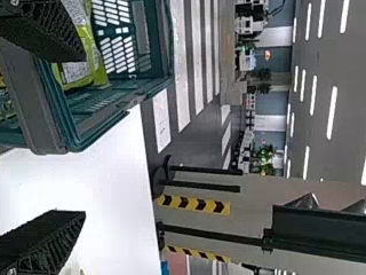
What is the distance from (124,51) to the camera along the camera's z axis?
467 millimetres

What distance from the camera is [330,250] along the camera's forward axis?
1.542 meters

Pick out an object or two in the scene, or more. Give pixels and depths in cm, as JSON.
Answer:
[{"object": "crate", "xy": [40, 115], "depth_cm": 20.2}]

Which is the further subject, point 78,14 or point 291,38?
point 291,38

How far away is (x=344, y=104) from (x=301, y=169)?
4.537 meters

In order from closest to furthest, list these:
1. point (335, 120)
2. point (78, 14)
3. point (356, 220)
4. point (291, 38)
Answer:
point (78, 14)
point (356, 220)
point (335, 120)
point (291, 38)

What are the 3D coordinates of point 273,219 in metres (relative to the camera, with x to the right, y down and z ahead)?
(0.621, 0.559, 1.700)

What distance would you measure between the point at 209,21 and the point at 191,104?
6.762ft

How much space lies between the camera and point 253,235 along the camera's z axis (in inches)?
99.50

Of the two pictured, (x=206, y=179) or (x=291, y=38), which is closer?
(x=206, y=179)

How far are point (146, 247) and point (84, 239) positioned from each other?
31.7 centimetres

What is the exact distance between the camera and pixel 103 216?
539 millimetres

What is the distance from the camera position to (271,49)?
523.24 inches

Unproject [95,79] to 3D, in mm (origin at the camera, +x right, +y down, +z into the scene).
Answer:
(-149, -98, 418)

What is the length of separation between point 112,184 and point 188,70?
328.5 cm

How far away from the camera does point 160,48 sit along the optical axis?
0.441m

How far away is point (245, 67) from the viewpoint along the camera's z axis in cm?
887.5

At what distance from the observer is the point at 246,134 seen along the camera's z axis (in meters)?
12.970
